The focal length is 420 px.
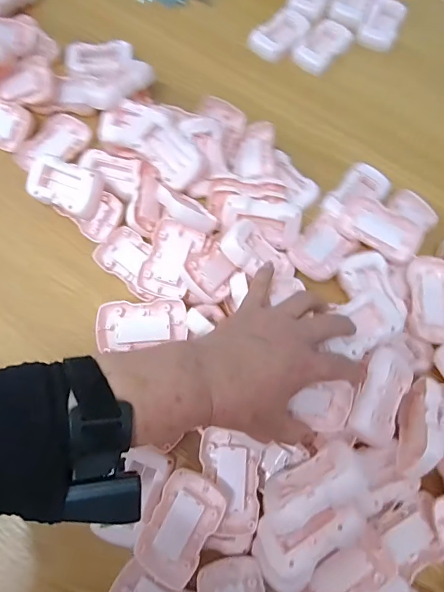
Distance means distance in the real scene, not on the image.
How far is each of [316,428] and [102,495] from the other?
0.200m

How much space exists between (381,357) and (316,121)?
0.390 m

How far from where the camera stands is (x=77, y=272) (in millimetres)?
476

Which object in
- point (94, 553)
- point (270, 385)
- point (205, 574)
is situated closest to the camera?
point (270, 385)

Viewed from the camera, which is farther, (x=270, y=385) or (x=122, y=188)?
(x=122, y=188)

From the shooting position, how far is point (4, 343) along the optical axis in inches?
17.36

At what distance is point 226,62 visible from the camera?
0.607 m

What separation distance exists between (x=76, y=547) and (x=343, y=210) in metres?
0.443

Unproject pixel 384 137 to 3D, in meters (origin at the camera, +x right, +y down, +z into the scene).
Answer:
(0.236, -0.230, 0.610)

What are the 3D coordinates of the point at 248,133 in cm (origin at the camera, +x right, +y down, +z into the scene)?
(3.3, -20.0, 51.8)

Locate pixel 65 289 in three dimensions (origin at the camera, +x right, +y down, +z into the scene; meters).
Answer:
(-0.174, -0.008, 0.467)

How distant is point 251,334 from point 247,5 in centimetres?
55.6

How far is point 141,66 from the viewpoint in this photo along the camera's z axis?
1.749ft

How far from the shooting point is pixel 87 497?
25.5 centimetres

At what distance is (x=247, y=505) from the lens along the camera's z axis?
369mm

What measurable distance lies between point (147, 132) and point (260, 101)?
23.6 centimetres

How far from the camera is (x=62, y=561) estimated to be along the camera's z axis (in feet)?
1.284

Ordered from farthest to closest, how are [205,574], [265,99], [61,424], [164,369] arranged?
[265,99] → [205,574] → [164,369] → [61,424]

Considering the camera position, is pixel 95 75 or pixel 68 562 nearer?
pixel 68 562

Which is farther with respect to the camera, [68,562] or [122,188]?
[122,188]

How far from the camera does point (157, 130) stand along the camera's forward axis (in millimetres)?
455

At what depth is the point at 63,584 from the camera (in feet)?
1.252

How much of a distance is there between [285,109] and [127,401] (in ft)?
1.710
